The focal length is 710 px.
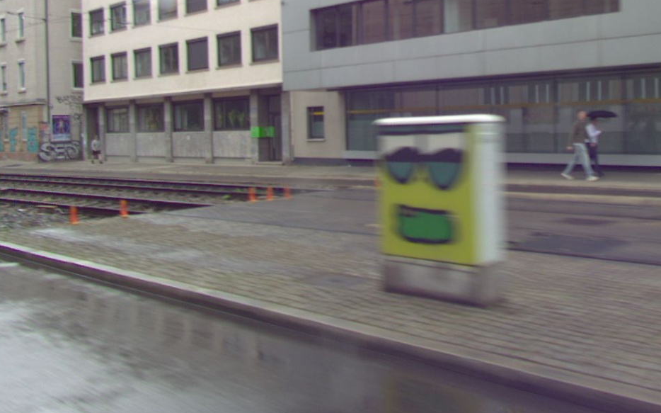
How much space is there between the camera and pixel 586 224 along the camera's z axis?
893 cm

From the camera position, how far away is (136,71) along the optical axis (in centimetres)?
4379

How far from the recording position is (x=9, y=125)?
5383 cm

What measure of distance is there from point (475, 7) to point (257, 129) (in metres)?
14.3

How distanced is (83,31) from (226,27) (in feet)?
55.5

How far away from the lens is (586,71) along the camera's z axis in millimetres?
21158

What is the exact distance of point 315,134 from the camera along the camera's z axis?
31.6 meters

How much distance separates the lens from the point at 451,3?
2199cm

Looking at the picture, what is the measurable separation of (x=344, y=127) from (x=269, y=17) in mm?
7176

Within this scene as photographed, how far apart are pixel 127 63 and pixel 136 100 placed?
2446 mm

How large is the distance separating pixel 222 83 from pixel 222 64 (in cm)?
88

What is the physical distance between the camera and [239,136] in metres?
35.7

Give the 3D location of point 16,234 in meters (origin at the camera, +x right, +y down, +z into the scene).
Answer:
(-4.16, 0.32, 10.23)

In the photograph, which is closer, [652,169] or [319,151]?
[652,169]

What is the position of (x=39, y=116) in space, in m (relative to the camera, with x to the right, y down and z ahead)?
(-19.31, -6.02, 50.18)

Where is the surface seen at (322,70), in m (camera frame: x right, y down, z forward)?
(-0.28, -4.93, 26.36)

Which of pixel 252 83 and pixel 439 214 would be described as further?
pixel 252 83

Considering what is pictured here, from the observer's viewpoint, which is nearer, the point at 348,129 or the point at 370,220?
the point at 370,220

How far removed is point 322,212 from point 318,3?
16.8m

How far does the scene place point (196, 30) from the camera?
1501 inches

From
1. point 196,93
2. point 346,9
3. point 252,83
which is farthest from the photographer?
point 196,93

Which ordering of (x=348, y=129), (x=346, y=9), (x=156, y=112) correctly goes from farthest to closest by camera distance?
(x=156, y=112), (x=348, y=129), (x=346, y=9)

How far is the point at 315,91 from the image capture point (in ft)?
102
